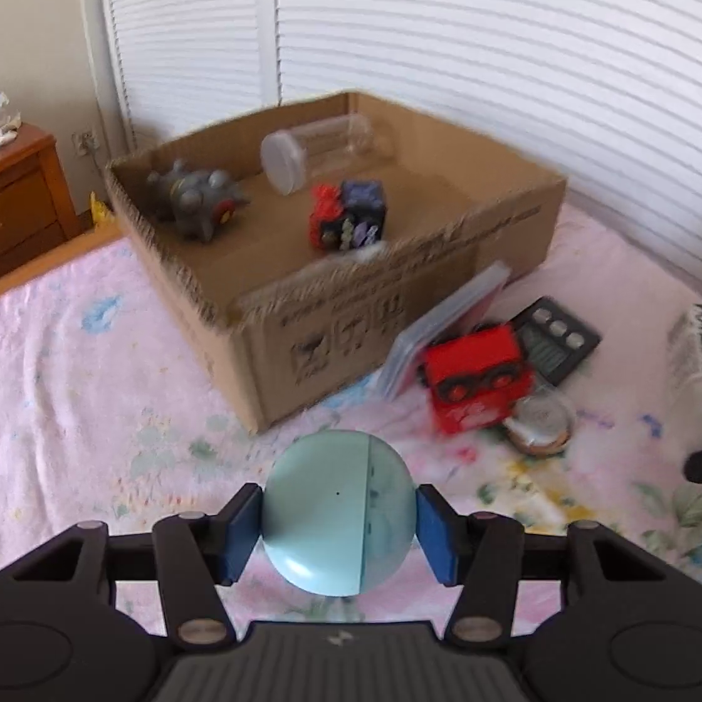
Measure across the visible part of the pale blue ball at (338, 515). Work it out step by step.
Actual size: about 5.4 cm
Edge pixels: (334, 597), (344, 430)
Size in pixels = sqrt((344 - 334)^2 + (597 - 430)^2) = 167 px
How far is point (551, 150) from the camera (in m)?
0.484
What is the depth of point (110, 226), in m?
0.369
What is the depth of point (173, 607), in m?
0.066
